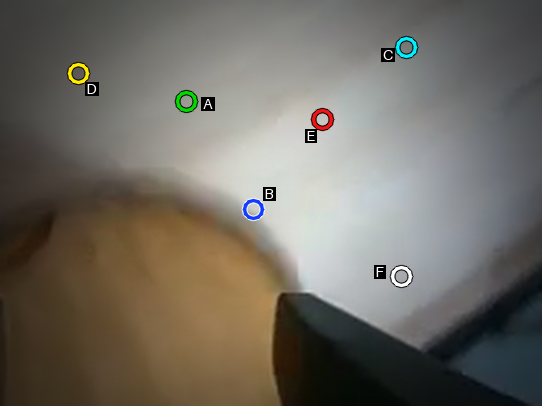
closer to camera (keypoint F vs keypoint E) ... keypoint E
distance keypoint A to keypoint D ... 47mm
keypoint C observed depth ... 382mm
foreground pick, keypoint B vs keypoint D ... keypoint D
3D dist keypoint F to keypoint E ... 129mm
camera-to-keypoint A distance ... 335mm
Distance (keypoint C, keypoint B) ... 97mm
